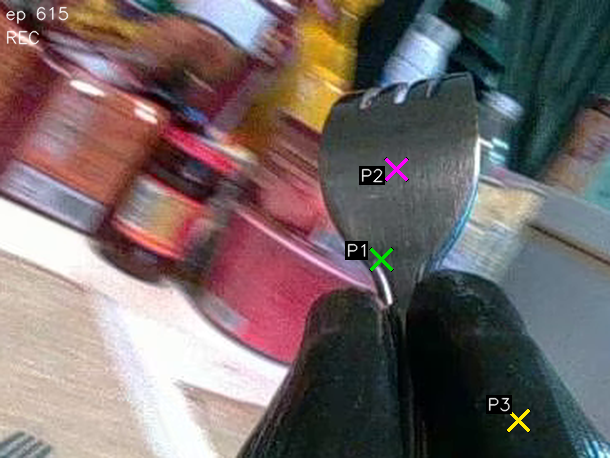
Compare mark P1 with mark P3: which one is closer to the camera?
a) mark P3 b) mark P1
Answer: a) mark P3
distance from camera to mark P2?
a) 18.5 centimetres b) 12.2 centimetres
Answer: b) 12.2 centimetres
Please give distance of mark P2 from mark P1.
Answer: 1.8 centimetres
